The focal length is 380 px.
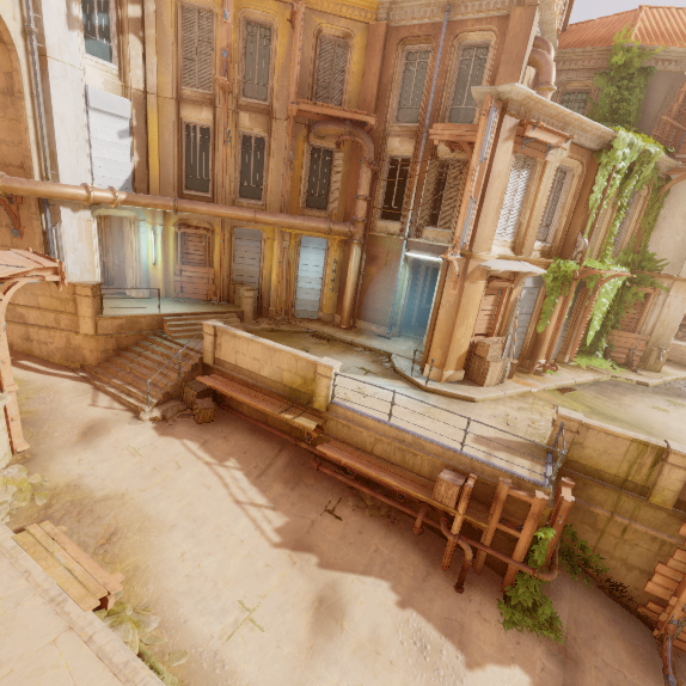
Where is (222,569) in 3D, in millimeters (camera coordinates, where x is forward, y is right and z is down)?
(8655, -2756, 5216)

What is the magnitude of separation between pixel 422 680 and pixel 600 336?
1695 cm

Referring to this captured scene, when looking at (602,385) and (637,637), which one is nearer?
(637,637)

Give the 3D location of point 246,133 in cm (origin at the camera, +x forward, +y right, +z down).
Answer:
(1630, -403, -878)

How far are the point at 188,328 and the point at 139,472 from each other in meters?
6.25

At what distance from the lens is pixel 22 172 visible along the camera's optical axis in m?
12.9

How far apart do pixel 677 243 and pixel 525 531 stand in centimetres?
1643

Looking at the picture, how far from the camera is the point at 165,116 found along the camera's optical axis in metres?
15.4

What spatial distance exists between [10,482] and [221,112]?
14533 mm

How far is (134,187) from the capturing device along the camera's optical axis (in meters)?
15.5

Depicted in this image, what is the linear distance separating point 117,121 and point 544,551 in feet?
62.8

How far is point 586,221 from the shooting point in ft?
47.8

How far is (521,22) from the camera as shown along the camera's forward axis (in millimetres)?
13059

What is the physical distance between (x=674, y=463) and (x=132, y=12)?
21.6m

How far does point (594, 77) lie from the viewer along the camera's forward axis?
16096 millimetres

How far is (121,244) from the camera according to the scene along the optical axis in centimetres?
1708

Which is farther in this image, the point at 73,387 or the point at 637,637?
the point at 73,387

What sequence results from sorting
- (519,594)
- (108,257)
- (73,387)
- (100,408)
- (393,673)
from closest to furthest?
(393,673), (519,594), (100,408), (73,387), (108,257)

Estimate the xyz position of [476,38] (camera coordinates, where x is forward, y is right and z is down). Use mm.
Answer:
(14146, 4833, -10991)

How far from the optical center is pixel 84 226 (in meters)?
14.0

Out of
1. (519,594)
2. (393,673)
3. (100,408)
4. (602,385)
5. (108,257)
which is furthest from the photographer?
(108,257)

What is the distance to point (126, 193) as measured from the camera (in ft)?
47.9

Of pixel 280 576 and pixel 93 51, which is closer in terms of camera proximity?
pixel 280 576
